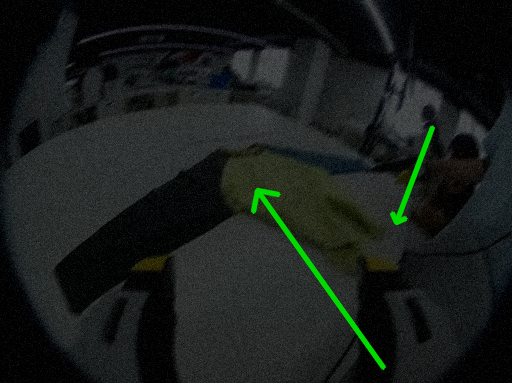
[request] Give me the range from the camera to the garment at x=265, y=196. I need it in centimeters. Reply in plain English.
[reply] Approximately 29.1cm.
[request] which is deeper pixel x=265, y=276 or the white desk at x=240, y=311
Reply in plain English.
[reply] Pixel x=265, y=276, by depth.
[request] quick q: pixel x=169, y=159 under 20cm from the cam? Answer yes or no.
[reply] No.
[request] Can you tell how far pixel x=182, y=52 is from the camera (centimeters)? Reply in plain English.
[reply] It's 427.2cm away.
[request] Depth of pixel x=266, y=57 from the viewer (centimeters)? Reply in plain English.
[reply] I'd say 478.5cm.
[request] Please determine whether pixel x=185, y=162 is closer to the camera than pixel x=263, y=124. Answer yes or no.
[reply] Yes.
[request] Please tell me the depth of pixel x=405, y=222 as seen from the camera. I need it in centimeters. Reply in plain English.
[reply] About 33.8cm.
